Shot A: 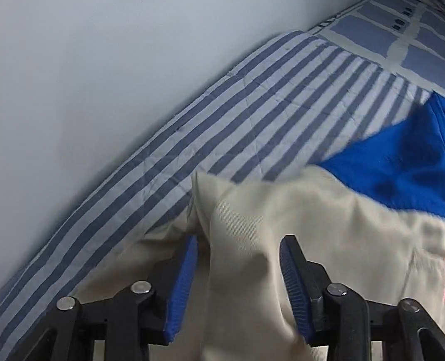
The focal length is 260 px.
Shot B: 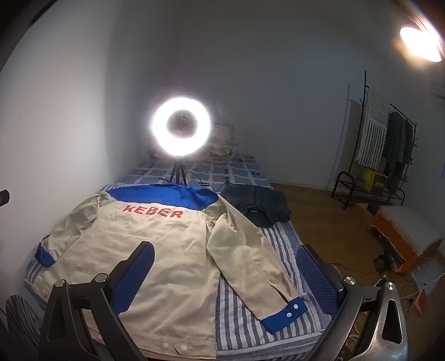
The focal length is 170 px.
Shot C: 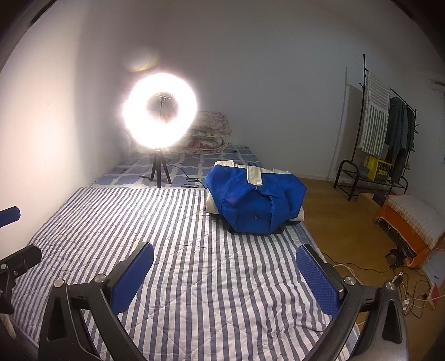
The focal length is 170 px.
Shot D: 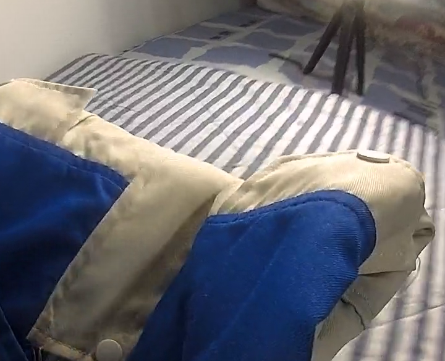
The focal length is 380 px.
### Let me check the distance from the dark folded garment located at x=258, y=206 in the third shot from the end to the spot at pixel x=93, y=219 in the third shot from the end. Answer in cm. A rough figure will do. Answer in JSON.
{"answer_cm": 70}

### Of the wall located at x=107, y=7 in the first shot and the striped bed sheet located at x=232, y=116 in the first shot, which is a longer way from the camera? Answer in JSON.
{"answer": "striped bed sheet"}

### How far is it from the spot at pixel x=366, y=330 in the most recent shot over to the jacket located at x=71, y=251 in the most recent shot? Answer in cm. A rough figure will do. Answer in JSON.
{"answer_cm": 22}

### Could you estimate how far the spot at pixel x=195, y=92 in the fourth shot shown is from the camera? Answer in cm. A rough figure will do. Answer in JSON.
{"answer_cm": 57}

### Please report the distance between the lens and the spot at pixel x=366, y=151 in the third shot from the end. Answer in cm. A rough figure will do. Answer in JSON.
{"answer_cm": 154}

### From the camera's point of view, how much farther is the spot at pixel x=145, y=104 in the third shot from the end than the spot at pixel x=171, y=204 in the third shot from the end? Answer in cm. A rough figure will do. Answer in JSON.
{"answer_cm": 44}

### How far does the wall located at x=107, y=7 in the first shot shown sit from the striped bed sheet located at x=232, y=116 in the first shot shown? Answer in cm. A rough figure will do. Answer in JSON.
{"answer_cm": 16}

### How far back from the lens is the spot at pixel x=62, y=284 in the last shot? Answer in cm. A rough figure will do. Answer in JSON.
{"answer_cm": 16}

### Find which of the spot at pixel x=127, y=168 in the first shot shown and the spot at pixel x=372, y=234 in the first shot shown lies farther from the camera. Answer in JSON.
{"answer": "spot at pixel x=127, y=168 in the first shot shown"}

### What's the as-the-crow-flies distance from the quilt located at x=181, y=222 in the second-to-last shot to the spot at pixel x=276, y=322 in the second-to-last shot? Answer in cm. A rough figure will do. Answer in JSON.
{"answer_cm": 40}

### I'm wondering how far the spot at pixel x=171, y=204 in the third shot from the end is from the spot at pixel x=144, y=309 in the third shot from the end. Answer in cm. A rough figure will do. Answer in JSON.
{"answer_cm": 50}

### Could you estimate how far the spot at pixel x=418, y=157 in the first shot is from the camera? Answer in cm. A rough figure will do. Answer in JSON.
{"answer_cm": 20}

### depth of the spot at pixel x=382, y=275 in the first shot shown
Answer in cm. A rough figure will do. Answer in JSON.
{"answer_cm": 14}

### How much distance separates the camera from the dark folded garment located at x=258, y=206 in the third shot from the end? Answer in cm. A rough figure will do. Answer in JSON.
{"answer_cm": 73}

